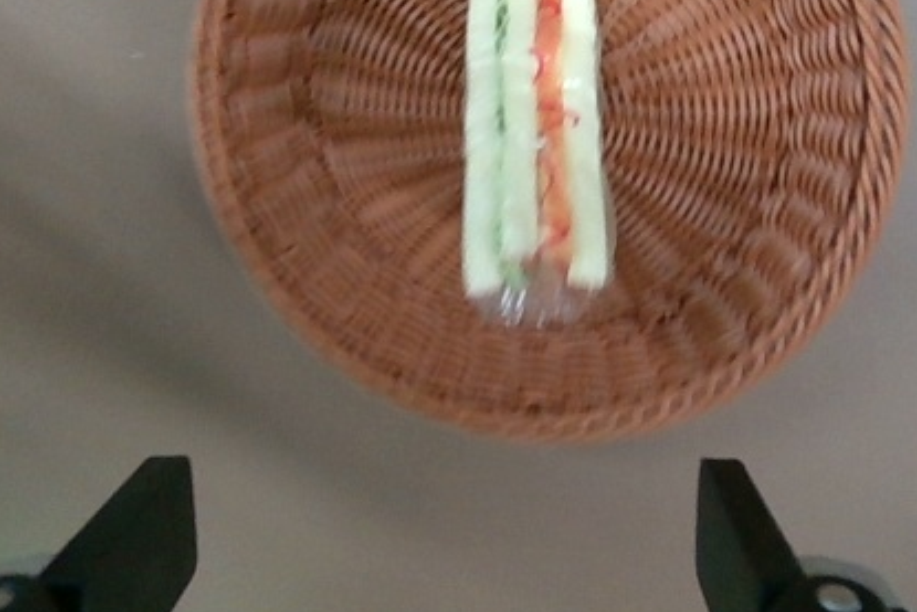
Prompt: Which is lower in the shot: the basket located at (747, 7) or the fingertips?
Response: the fingertips

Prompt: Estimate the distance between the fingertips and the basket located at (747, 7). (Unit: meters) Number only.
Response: 0.27

